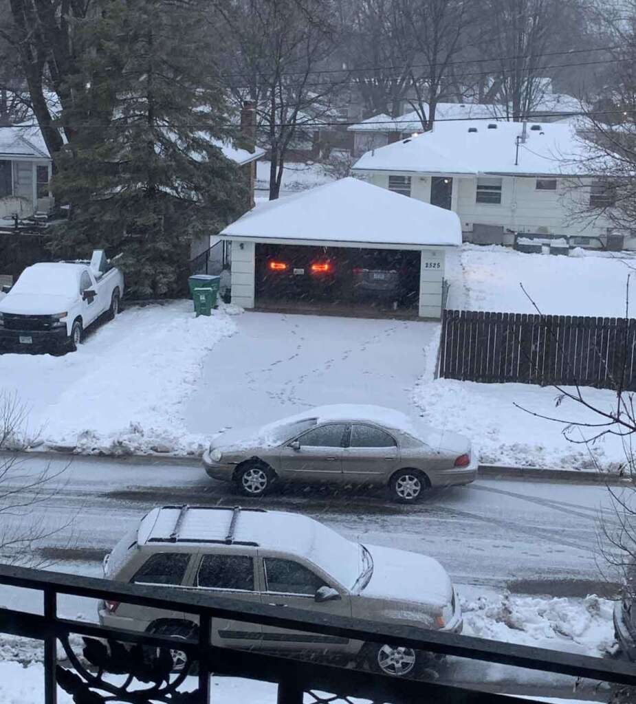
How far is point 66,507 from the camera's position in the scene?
1438 cm

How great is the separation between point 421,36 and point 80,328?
49826 millimetres

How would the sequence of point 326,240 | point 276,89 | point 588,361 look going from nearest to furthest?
point 588,361 < point 326,240 < point 276,89

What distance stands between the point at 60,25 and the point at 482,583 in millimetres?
26765

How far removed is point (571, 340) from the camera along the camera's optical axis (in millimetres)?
21734

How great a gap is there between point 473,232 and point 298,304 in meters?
16.2

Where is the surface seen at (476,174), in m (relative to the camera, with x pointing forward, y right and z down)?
(43.12, 6.62, -7.38)

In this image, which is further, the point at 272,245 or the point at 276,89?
the point at 276,89

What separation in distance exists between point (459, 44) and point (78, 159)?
167ft

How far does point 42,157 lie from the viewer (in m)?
40.8

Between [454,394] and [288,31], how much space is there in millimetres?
27259

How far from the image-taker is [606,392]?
21.6 metres

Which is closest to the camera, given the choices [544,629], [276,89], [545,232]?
[544,629]

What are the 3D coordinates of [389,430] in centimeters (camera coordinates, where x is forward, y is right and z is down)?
(1518, 105, 115)

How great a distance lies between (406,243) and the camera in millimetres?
27812

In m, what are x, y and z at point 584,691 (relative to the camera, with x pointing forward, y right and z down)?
(9.23, 2.38, 3.03)

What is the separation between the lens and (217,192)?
29375 millimetres

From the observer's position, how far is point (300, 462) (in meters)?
15.0

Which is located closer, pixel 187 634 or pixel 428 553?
pixel 187 634

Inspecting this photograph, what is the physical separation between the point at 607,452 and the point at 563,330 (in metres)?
4.61

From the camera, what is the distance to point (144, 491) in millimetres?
15195

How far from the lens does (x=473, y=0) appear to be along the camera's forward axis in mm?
72188
